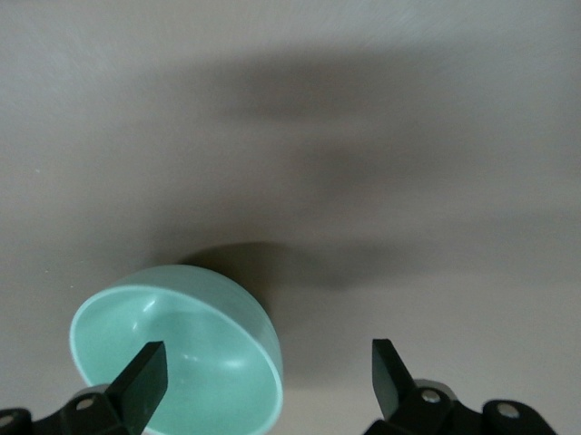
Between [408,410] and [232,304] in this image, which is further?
[232,304]

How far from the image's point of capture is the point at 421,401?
0.332ft

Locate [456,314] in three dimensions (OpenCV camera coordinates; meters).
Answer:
(0.101, 0.059, 0.216)

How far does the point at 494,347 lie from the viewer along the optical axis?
0.728 ft

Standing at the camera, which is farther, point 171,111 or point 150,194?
point 150,194

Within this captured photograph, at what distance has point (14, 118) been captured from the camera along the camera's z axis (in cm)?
21.4

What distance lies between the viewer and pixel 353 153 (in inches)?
7.29

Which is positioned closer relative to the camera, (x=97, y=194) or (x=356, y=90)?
(x=356, y=90)

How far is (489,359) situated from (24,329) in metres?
0.37

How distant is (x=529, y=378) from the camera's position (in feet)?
0.74

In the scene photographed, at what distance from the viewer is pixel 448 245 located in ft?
0.65

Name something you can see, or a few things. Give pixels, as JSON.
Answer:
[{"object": "green bowl", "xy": [172, 353]}]

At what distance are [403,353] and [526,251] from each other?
4.03 inches

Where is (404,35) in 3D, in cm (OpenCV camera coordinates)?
(5.0, -8.3, 15.7)

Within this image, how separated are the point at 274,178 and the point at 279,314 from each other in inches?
3.94

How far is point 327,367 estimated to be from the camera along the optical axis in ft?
0.84

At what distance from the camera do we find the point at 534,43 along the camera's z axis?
0.15m

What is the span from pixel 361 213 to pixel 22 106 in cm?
21.2
